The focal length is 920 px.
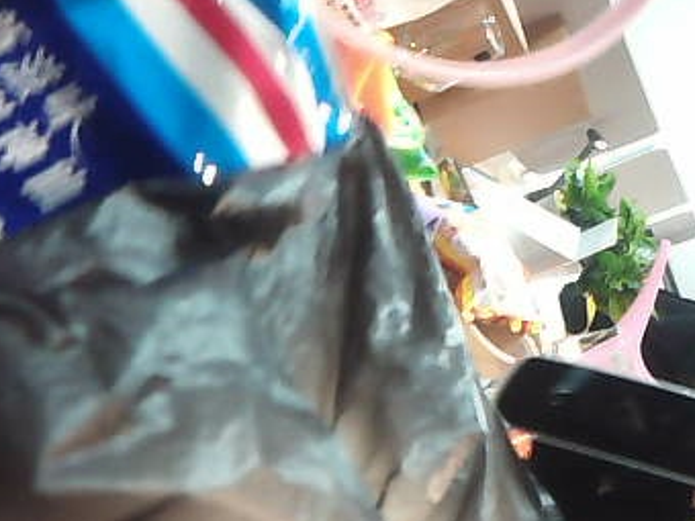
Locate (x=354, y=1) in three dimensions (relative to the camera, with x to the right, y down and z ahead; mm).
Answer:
(7, -236, 854)

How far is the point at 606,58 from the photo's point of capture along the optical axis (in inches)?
61.16

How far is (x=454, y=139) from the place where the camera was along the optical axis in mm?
1366

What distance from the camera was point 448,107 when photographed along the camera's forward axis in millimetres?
1311

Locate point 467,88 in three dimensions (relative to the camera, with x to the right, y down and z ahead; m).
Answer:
(0.168, -0.243, 1.303)

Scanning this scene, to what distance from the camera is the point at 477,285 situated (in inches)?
38.70

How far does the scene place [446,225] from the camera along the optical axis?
100.4 cm

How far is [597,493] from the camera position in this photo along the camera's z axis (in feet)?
0.824

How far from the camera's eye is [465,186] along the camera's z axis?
4.234 ft

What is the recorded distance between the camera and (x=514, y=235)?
4.495ft

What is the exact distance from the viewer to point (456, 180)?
4.151 ft
